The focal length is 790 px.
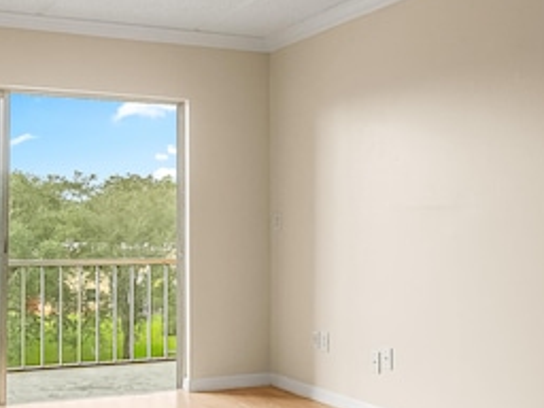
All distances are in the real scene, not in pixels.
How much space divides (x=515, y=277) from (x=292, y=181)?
2.04 metres

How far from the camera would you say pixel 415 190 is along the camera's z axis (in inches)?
171

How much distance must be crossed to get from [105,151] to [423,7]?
2.45m

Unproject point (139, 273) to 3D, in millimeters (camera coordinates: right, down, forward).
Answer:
(-1081, 561, 6307)

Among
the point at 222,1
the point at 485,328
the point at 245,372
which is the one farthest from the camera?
the point at 245,372

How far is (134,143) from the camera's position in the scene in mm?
5607

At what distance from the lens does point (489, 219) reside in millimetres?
3885

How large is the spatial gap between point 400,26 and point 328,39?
0.71 metres

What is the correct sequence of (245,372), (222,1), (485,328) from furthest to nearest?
1. (245,372)
2. (222,1)
3. (485,328)

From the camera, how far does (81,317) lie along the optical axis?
613 cm

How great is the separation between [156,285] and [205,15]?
237cm

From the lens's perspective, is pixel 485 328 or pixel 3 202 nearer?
pixel 485 328

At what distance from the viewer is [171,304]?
21.1 feet

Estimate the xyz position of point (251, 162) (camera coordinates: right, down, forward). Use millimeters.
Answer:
(-153, -293, 5640)

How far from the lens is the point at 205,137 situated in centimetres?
547

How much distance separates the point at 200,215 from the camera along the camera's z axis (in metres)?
5.43

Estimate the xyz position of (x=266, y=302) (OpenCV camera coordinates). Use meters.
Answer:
(-0.05, 0.71, 5.65)

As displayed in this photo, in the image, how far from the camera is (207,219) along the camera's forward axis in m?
5.45

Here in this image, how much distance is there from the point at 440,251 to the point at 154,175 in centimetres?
231

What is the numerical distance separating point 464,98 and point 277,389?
247 cm

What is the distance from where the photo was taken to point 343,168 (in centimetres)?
494

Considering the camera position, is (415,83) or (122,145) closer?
(415,83)

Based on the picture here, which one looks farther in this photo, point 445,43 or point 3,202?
point 3,202
